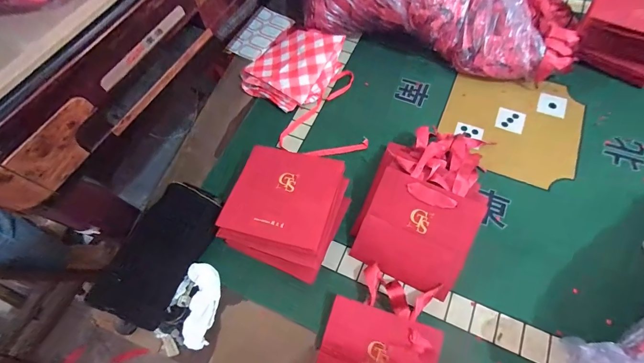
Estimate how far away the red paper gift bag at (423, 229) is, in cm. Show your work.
Edge pixels: (471, 189), (426, 291)
Real size ≈ 15.1 cm
Size in pixels = √((471 − 426)² + (291 − 189)²) = 111 px
Focal length ≈ 320 px
Distance from the camera = focal length × real size ÷ size in pixels = 320 × 15.1 ÷ 111 = 43.5 cm
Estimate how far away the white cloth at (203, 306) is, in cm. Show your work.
Edge pixels: (206, 263), (197, 350)
Real size ≈ 11.8 cm
Size in pixels = √((206 − 197)² + (350 − 263)²) = 87 px
Distance from the camera = focal length × real size ÷ size in pixels = 320 × 11.8 ÷ 87 = 43.4 cm
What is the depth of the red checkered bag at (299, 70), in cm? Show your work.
Edge pixels: (263, 98), (340, 35)
Real size ≈ 18.5 cm
Size in pixels = √((340 − 263)² + (98 − 35)²) = 99 px
Distance from the camera = focal length × real size ÷ size in pixels = 320 × 18.5 ÷ 99 = 59.8 cm
